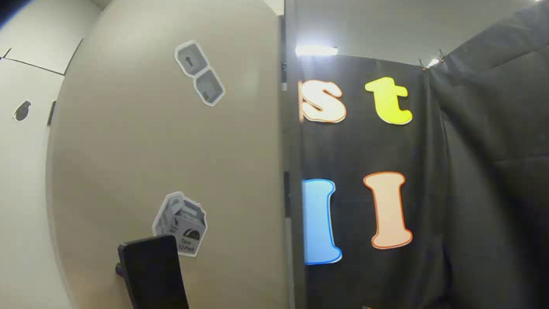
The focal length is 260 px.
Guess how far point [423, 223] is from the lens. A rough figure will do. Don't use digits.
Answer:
seven hundred ninety-four millimetres
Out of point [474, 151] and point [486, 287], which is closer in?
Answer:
point [486, 287]
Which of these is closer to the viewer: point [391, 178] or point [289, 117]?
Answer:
point [289, 117]
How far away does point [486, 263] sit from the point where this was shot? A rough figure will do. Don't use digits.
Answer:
five hundred eight millimetres
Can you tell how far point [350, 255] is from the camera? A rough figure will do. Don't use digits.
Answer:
seven hundred fifty millimetres
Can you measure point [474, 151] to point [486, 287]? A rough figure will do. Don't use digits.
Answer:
five hundred forty-two millimetres
